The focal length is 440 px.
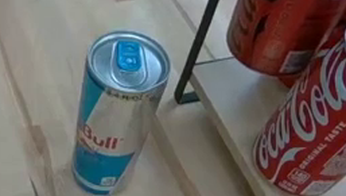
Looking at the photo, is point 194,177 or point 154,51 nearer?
point 154,51

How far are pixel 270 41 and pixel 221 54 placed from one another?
193 mm

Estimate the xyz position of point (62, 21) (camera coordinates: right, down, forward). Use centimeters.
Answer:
(-12.1, -8.4, 47.5)

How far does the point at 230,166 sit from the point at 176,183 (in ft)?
0.181

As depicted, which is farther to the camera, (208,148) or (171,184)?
(208,148)

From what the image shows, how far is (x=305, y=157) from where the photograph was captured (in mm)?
310

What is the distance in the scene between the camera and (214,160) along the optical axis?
408 millimetres

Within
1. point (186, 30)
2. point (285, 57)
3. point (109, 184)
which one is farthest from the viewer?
point (186, 30)

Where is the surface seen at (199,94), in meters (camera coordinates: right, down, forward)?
(0.022, -0.003, 0.402)

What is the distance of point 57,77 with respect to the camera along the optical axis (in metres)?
0.423

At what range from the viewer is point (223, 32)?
1.722ft

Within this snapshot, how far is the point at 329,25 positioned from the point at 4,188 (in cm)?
26.1

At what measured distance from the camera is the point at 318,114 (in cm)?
28.8

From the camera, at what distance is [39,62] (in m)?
0.429

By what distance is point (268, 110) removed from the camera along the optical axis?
397 millimetres

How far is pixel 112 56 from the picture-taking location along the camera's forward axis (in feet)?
0.895

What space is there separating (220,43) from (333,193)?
21.3 cm
